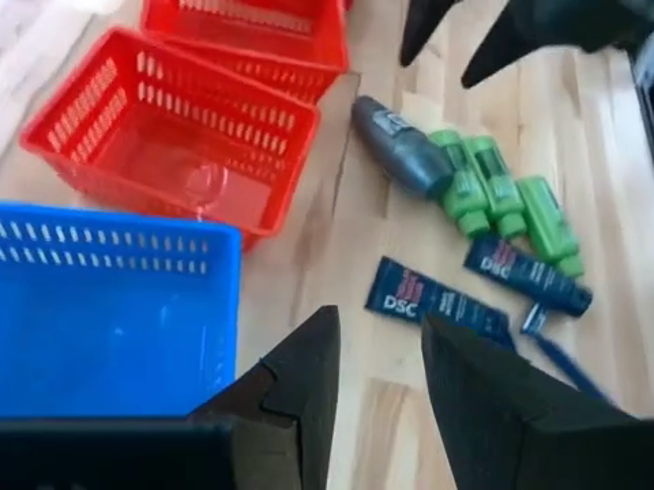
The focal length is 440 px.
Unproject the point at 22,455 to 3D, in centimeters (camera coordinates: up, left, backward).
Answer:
(-1.7, 2.5, -3.6)

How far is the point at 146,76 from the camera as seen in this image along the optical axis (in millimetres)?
325

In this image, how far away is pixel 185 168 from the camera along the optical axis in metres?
0.331

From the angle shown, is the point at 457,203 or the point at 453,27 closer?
the point at 457,203

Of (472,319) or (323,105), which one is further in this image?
(323,105)

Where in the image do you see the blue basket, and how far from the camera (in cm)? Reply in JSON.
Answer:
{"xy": [64, 320], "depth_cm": 26.4}

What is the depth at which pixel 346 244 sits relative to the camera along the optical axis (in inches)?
13.39

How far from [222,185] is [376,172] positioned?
5.14 inches

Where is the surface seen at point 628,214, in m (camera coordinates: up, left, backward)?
(0.032, -0.315, -0.445)

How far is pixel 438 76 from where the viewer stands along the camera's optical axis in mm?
458

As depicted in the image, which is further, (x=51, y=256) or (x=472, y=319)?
(x=472, y=319)

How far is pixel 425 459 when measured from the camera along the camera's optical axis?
28.3cm

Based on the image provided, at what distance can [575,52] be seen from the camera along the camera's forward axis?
0.562m

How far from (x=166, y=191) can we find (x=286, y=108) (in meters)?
0.104

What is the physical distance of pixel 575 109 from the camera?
50.3 centimetres

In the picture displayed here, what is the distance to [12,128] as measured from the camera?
312 mm

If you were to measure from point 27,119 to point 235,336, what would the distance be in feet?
0.758

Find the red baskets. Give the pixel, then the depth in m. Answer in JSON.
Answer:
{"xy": [175, 143], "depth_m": 0.338}

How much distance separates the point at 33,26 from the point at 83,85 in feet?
0.403
